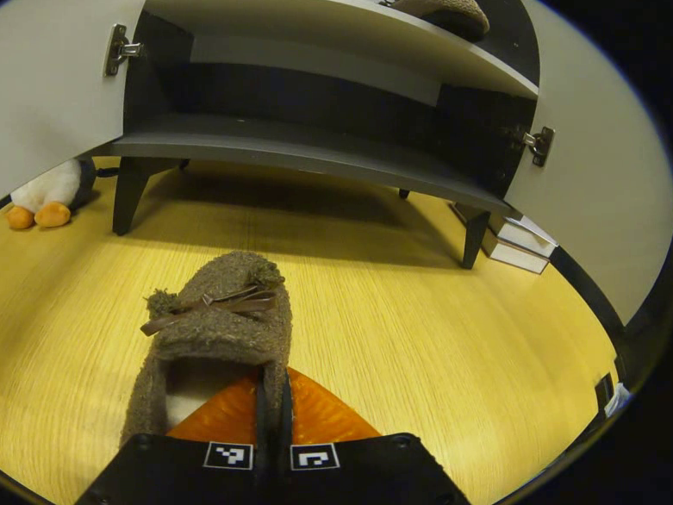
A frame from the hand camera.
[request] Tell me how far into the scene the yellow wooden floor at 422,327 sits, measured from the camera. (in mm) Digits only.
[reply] 247
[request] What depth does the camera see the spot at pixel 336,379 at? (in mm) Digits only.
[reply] 179
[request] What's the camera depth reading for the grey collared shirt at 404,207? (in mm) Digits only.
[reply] no grey collared shirt visible
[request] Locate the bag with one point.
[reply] not in the image
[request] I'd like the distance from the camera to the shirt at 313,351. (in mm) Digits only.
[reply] shirt not visible
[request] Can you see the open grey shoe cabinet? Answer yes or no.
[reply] yes
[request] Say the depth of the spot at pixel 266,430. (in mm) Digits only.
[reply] 80
